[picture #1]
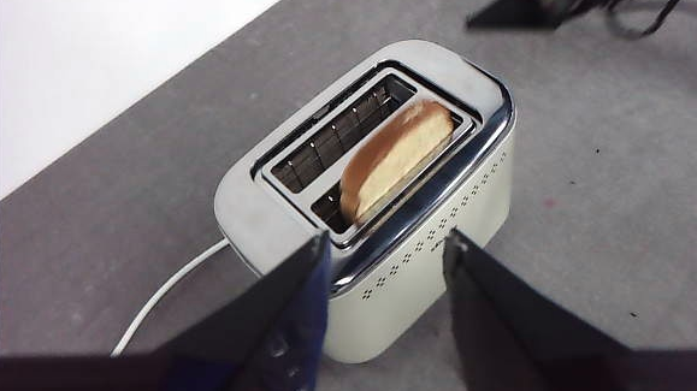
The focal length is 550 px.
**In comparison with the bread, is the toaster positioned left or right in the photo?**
left

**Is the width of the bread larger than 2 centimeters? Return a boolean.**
true

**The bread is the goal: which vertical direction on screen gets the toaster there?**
up

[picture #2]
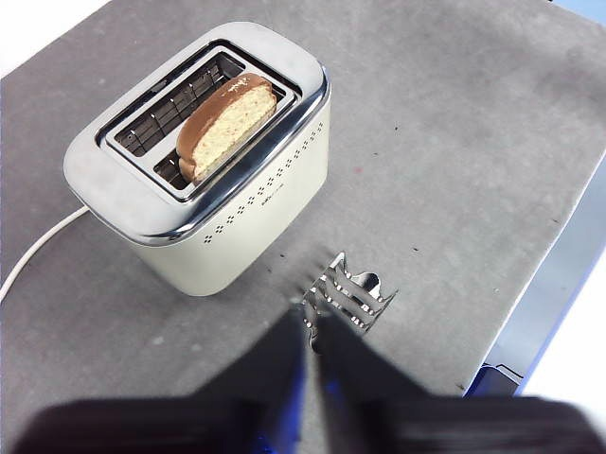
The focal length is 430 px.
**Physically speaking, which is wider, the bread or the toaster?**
the toaster

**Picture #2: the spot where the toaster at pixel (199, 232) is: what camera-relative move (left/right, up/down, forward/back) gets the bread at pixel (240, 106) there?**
left 3.4 centimeters, down 11.1 centimeters and back 1.1 centimeters

